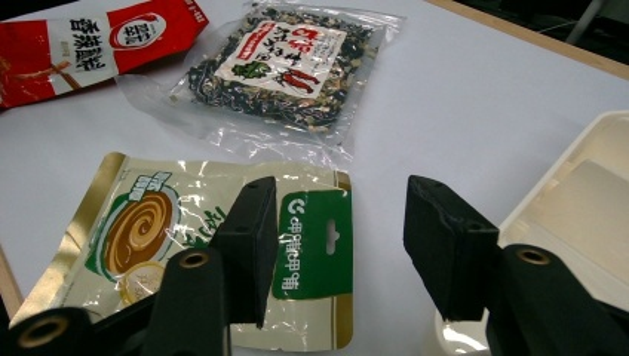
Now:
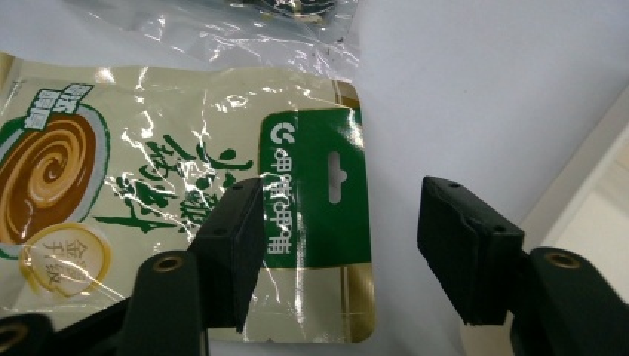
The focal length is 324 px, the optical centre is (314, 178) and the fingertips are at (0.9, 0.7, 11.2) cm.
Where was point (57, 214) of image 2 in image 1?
[145, 255]
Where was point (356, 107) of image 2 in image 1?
[348, 189]
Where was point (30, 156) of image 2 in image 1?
[131, 218]
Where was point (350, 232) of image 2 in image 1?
[339, 273]
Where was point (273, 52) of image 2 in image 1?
[293, 152]
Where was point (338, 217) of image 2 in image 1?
[332, 264]
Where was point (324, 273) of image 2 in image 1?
[319, 302]
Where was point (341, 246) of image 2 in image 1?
[333, 283]
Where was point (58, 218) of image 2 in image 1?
[146, 258]
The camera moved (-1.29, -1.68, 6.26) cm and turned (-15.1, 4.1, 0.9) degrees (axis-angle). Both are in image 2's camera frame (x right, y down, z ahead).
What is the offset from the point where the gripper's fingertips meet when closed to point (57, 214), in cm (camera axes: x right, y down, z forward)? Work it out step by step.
Match in image 1: (145, 255)
Lens distortion: small
Without the rotation = (145, 255) rotated by (15.1, -4.1, -0.9) degrees = (120, 172)
Shift in x = 120 - 57 = 63 px
Pixels from centre = 120 - 314 = -194 px
Depth = (focal length × move right - pixels from centre × move ahead) / shift = (324 × (-1.29) - (-194) × 6.26) / 63 = (-417.96 - (-1214.44)) / 63 = 796.48 / 63 = 12.6 cm
Right of the camera = (x - centre x) × depth / focal length = (57 - 314) × 12.6 / 324 = -10.0 cm
Down from the camera = (y - centre y) × depth / focal length = (214 - 178) × 12.6 / 324 = 1.4 cm
From the fingertips = (right, down, depth) - fingertips = (-10.0, 1.4, 12.6) - (0.9, 0.7, 11.2) = (-10.9, 0.7, 1.4) cm
Is that point where the fingertips would close? no
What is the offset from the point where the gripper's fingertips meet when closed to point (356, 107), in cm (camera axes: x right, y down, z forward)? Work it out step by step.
Match in image 1: (348, 189)
Lens distortion: small
Without the rotation = (348, 189) rotated by (15.1, -4.1, -0.9) degrees = (325, 102)
Shift in x = 325 - 356 = -31 px
Pixels from centre = 325 - 314 = 11 px
Depth = (focal length × move right - pixels from centre × move ahead) / shift = (324 × (-1.29) - 11 × 6.26) / (-31) = (-417.96 - 68.86) / (-31) = -486.82 / (-31) = 15.7 cm
Right of the camera = (x - centre x) × depth / focal length = (356 - 314) × 15.7 / 324 = 2.0 cm
Down from the camera = (y - centre y) × depth / focal length = (107 - 178) × 15.7 / 324 = -3.4 cm
From the fingertips = (right, down, depth) - fingertips = (2.0, -3.4, 15.7) - (0.9, 0.7, 11.2) = (1.1, -4.1, 4.5) cm
Is that point where the fingertips would close? no
